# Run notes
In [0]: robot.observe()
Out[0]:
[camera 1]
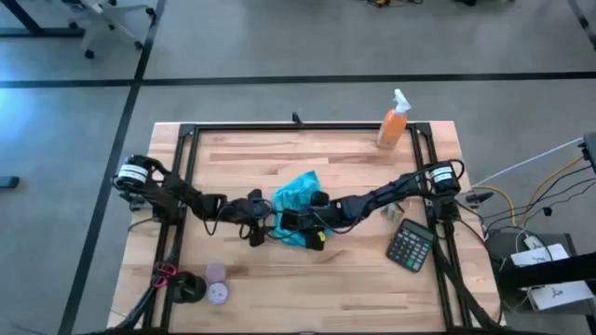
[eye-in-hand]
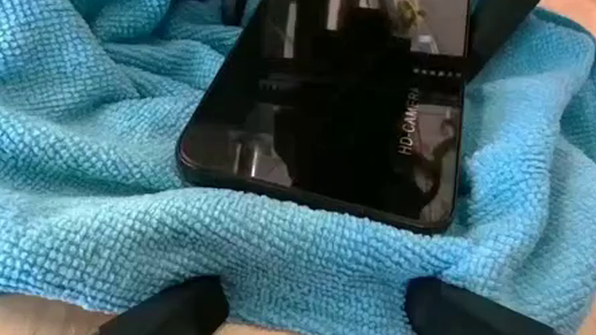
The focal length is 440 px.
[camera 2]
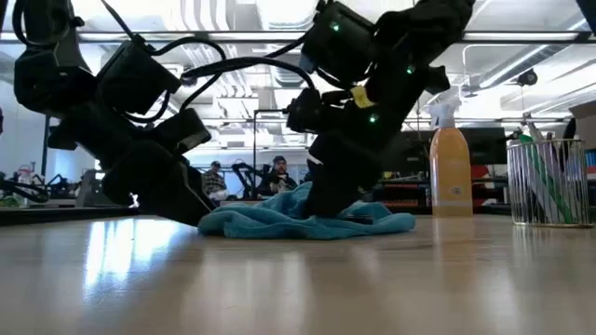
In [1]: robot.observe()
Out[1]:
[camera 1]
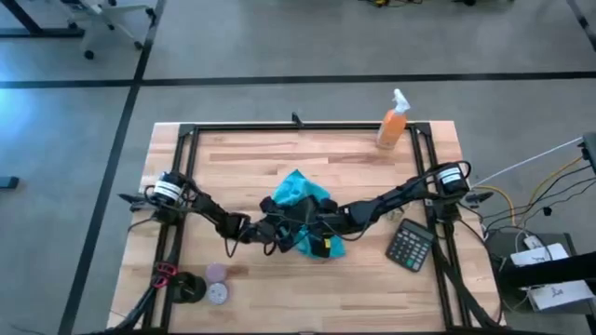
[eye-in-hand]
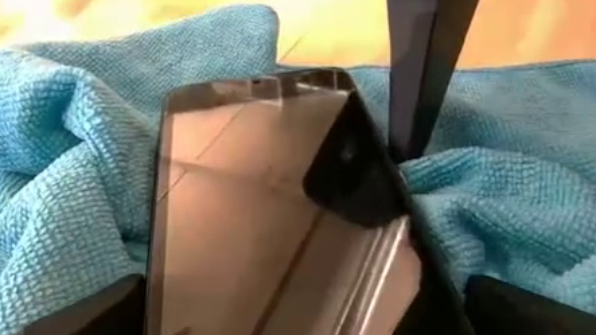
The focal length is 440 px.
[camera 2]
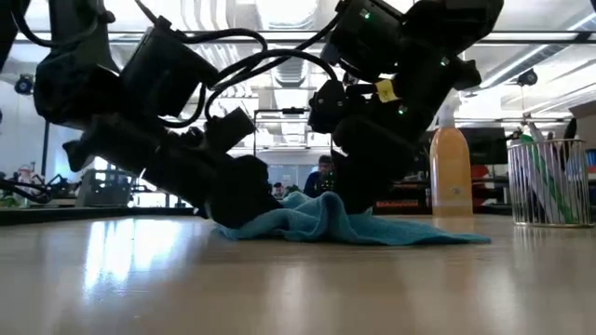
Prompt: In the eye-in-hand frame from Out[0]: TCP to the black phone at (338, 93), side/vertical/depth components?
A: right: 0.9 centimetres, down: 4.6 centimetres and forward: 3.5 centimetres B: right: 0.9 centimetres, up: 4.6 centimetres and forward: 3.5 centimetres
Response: B: right: 0.9 centimetres, up: 4.6 centimetres and forward: 3.5 centimetres

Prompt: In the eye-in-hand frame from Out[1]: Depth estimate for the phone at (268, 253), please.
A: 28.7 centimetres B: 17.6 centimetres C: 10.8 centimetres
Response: C: 10.8 centimetres

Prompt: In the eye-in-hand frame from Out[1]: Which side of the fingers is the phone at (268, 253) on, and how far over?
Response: Left: 1.1 centimetres

